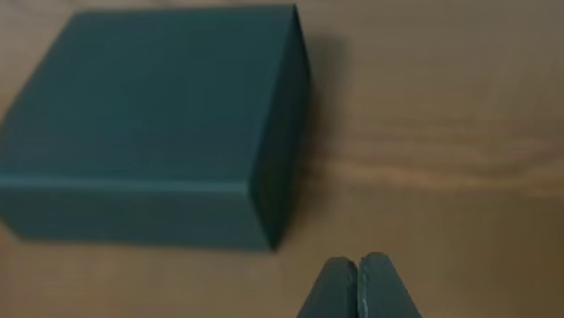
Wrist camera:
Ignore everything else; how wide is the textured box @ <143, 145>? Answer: Looks like 21.7 centimetres.
